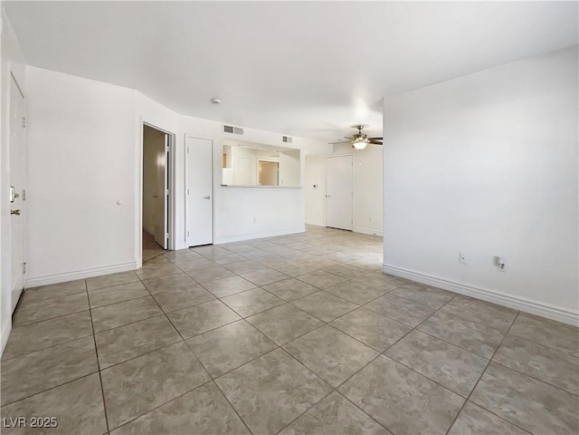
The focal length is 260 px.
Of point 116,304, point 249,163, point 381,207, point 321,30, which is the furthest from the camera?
point 249,163

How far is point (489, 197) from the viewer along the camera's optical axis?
2.76m

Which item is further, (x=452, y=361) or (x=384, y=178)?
(x=384, y=178)

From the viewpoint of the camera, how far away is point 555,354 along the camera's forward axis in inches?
74.0

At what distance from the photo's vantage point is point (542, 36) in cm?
217

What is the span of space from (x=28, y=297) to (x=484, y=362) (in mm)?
4063

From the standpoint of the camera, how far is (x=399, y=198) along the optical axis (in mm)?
3516

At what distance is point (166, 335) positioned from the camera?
6.75ft

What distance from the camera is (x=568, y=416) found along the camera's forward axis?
1355 millimetres

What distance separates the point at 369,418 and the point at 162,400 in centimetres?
109

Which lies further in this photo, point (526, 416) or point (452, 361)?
point (452, 361)

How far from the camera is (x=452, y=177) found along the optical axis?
9.91 feet

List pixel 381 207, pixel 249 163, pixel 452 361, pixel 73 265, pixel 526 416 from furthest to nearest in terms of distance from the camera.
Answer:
1. pixel 249 163
2. pixel 381 207
3. pixel 73 265
4. pixel 452 361
5. pixel 526 416

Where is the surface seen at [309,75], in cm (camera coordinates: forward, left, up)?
(304, -23, 163)

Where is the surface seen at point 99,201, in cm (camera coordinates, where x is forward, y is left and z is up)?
(333, 239, 20)

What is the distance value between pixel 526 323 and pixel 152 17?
4012mm

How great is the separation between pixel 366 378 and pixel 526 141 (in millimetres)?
2641

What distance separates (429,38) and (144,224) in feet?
23.0

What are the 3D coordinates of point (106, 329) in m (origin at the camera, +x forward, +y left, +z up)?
(2.14, 1.48, -0.90)

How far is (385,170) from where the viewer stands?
363cm

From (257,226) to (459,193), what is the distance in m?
4.21

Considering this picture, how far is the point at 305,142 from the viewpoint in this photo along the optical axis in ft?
22.8
